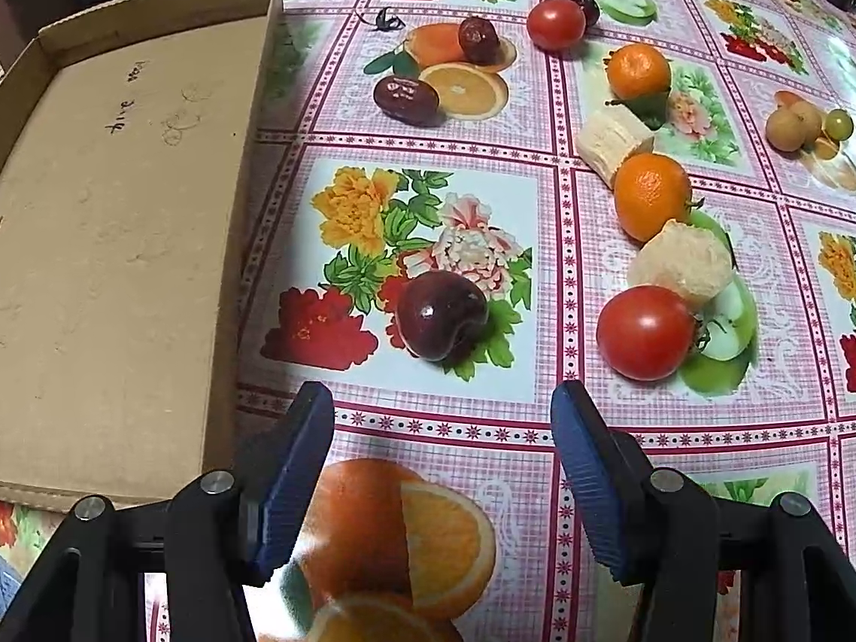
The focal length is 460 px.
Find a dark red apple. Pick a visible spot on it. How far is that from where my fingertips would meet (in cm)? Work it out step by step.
Where the fingertips would meet: at (440, 391), depth ≈ 13.1 cm
Dark red apple: at (442, 315), depth ≈ 14.0 cm
Ahead = object depth - fingertip depth = 14.0 - 13.1 = 0.9 cm
Right of the fingertips ≈ 0.1 cm
Down from the fingertips ≈ -2.1 cm
Straight-line distance = √(ahead² + right² + down²) = √(0.9² + 0.1² + (-2.1)²) = 2.3 cm
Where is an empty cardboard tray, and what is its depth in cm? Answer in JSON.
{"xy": [81, 244], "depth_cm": 16.5}
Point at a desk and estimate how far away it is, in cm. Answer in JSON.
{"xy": [514, 498], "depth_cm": 13.1}
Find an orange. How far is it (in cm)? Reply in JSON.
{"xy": [653, 196], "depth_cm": 15.7}
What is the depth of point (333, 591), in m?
0.111
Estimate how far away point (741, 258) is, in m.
0.176
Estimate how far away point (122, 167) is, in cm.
18.8
